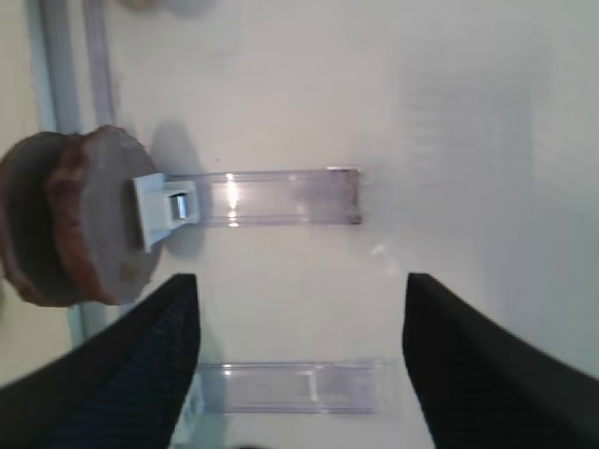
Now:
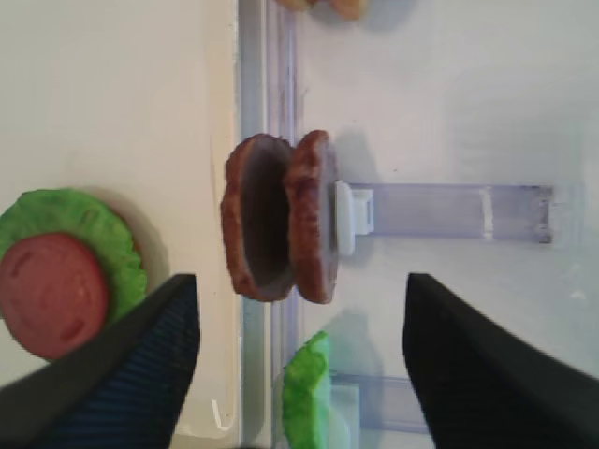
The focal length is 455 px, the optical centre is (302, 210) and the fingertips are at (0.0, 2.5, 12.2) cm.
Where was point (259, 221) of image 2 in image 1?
[40, 227]
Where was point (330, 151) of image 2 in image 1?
[131, 146]
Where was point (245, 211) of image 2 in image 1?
[14, 220]
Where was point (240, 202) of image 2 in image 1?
[6, 210]
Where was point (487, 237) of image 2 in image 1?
[304, 221]
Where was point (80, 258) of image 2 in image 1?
out of view
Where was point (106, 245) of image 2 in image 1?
out of view
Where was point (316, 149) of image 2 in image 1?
[87, 149]
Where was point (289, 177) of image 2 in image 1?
[50, 182]
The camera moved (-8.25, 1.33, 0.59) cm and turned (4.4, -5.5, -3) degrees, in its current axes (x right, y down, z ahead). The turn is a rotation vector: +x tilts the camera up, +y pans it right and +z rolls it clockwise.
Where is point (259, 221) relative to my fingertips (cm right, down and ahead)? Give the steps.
In image 1: (40, 227)
Lens distortion: small
Corrected for the turn = (40, 227) rotated by (-4.4, 5.5, 3) degrees = (93, 248)
Parallax in x = 93 - 259 = -166 px
Pixels from centre = 93 - 302 = -209 px
Depth = (focal length * move right - pixels from centre * move ahead) / parallax = (455 * (-8.25) - (-209) * 0.59) / (-166) = (-3753.75 - (-123.31)) / (-166) = -3630.44 / (-166) = 21.9 cm
Right of the camera = (x - centre x) * depth / focal length = (259 - 302) * 21.9 / 455 = -2.1 cm
Down from the camera = (y - centre y) * depth / focal length = (221 - 210) * 21.9 / 455 = 0.5 cm
Offset = (right, down, depth) - fingertips = (-2.1, 0.5, 21.9) - (0.0, 2.5, 12.2) = (-2.1, -2.0, 9.7) cm
Between the fingers? no
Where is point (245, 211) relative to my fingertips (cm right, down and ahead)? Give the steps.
In image 1: (14, 220)
Lens distortion: small
Corrected for the turn = (14, 220) rotated by (-4.4, 5.5, 3) degrees = (70, 240)
Parallax in x = 70 - 245 = -175 px
Pixels from centre = 70 - 302 = -232 px
Depth = (focal length * move right - pixels from centre * move ahead) / parallax = (455 * (-8.25) - (-232) * 0.59) / (-175) = (-3753.75 - (-136.88)) / (-175) = -3616.87 / (-175) = 20.7 cm
Right of the camera = (x - centre x) * depth / focal length = (245 - 302) * 20.7 / 455 = -2.6 cm
Down from the camera = (y - centre y) * depth / focal length = (211 - 210) * 20.7 / 455 = 0.0 cm
Offset = (right, down, depth) - fingertips = (-2.6, 0.0, 20.7) - (0.0, 2.5, 12.2) = (-2.6, -2.5, 8.5) cm
Between the fingers? no
